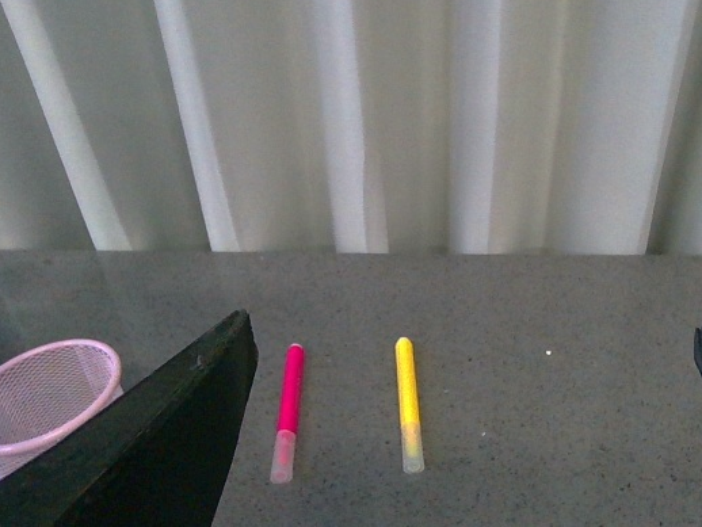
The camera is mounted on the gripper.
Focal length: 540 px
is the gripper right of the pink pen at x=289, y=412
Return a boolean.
true
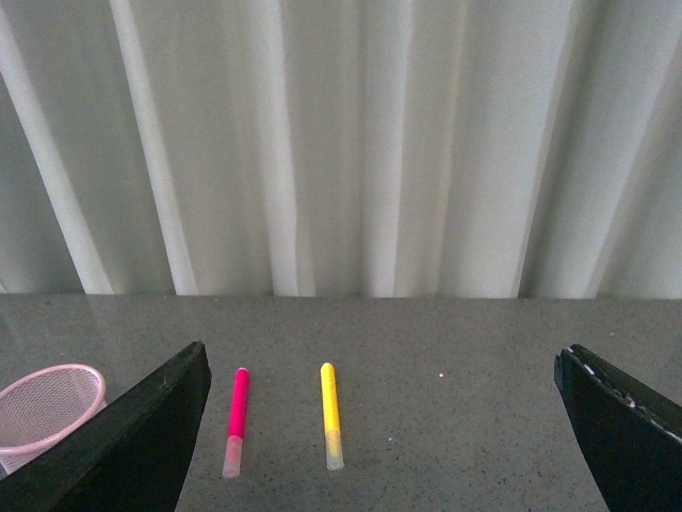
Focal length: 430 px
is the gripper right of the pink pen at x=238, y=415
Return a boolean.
true
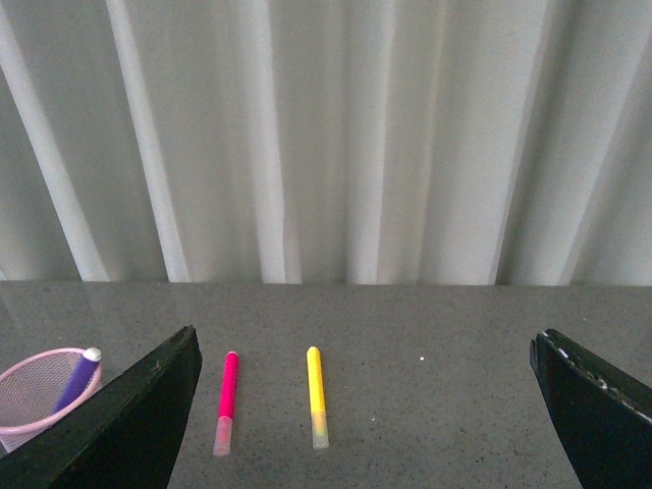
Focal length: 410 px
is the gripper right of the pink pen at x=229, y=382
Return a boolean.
true
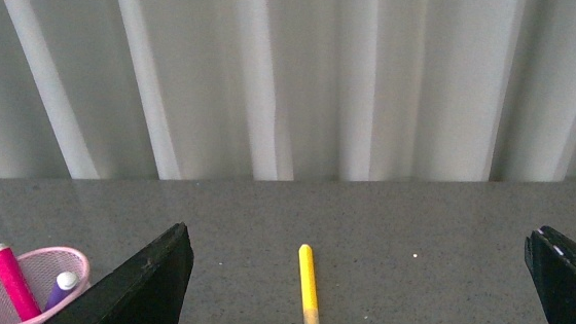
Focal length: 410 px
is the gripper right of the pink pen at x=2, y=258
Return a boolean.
true
